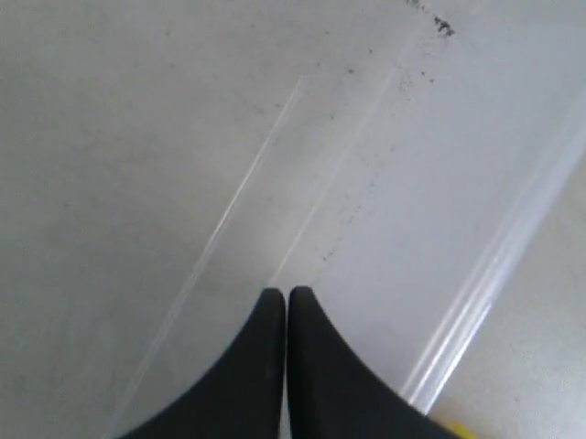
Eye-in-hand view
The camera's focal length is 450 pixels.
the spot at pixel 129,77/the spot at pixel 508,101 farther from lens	The spot at pixel 508,101
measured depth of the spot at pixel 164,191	14 centimeters
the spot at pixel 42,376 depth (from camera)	14 centimeters
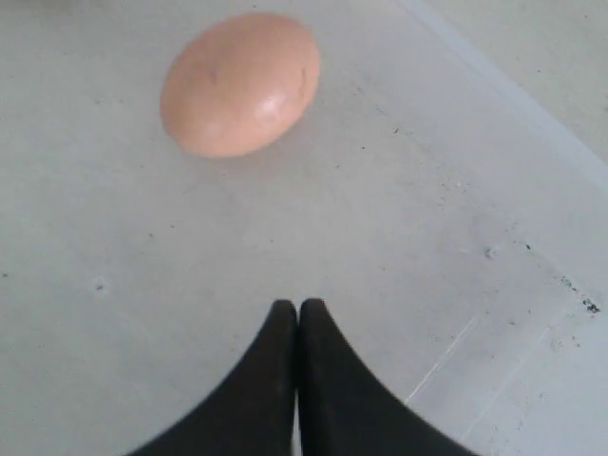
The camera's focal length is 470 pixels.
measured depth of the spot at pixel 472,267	19 centimeters
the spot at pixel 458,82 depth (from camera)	19 centimeters
